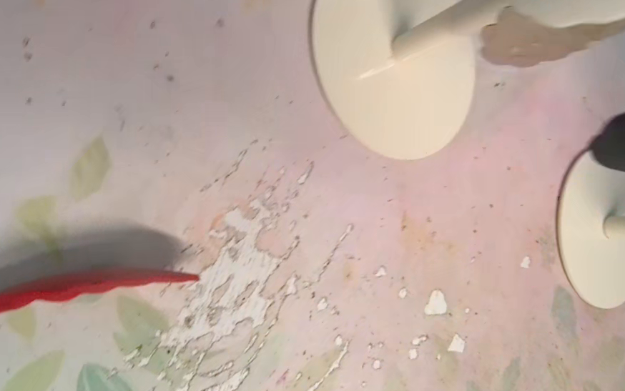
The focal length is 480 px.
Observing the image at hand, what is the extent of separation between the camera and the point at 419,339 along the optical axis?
1.109 feet

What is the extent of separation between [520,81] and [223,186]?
0.273m

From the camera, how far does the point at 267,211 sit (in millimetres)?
289

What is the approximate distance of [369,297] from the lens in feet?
1.050

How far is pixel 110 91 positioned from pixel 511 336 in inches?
13.20

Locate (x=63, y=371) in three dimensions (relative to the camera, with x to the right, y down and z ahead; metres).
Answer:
(-0.120, 0.080, 0.236)

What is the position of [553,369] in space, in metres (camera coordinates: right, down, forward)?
(0.208, 0.140, 0.404)

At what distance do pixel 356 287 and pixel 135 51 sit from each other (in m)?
0.187

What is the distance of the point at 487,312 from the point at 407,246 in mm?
93

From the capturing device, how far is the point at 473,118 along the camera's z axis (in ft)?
1.224

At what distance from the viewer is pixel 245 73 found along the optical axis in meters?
0.286

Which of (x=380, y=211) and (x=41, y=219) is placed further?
(x=380, y=211)

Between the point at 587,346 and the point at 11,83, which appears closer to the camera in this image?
the point at 11,83

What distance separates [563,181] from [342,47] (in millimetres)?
245

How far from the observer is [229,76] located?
0.282m

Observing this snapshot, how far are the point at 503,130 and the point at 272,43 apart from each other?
0.680 feet

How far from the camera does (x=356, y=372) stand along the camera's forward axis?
313mm

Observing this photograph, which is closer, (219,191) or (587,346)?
(219,191)

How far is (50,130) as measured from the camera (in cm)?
23.9

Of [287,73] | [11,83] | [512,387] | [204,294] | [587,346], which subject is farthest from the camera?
[587,346]

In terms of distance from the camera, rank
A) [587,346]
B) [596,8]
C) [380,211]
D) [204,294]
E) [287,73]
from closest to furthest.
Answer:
[596,8]
[204,294]
[287,73]
[380,211]
[587,346]

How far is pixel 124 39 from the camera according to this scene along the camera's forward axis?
257mm

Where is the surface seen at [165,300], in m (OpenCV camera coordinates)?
(-0.078, 0.053, 0.260)
